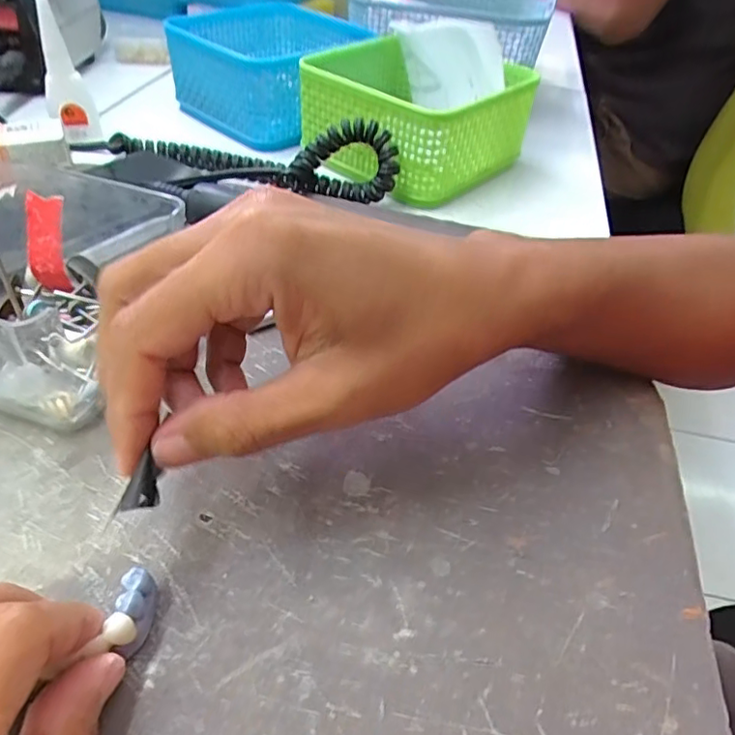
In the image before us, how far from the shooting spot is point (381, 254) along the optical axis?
0.17m

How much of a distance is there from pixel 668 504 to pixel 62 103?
0.44 meters

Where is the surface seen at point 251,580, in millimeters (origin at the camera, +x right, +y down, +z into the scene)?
(-38, 70, 193)

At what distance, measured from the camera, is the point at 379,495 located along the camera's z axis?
0.723 ft

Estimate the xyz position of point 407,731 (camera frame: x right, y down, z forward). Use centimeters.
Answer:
(1.1, 10.2, 16.5)

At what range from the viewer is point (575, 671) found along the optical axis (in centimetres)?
18.0

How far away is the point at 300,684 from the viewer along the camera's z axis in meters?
0.17

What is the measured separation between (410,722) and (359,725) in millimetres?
15

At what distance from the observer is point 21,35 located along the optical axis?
1.466 ft

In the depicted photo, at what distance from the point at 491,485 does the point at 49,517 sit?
0.16m

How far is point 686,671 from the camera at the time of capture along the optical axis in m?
0.18

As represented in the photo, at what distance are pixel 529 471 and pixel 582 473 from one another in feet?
0.07

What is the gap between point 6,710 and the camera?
0.365 ft

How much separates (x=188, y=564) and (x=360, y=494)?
2.55 inches

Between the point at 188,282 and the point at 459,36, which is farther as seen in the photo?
the point at 459,36

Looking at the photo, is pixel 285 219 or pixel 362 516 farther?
pixel 362 516

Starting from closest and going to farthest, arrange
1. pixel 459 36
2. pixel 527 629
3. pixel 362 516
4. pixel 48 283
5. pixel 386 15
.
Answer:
1. pixel 527 629
2. pixel 362 516
3. pixel 48 283
4. pixel 459 36
5. pixel 386 15

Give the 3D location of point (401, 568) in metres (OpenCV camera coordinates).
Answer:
(0.012, 0.068, 0.200)

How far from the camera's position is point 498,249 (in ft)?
0.66

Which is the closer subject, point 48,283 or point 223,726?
point 223,726

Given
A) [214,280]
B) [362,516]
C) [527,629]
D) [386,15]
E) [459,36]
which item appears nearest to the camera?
[214,280]

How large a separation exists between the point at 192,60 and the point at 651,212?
0.95 metres

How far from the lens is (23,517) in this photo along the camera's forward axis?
0.20 meters
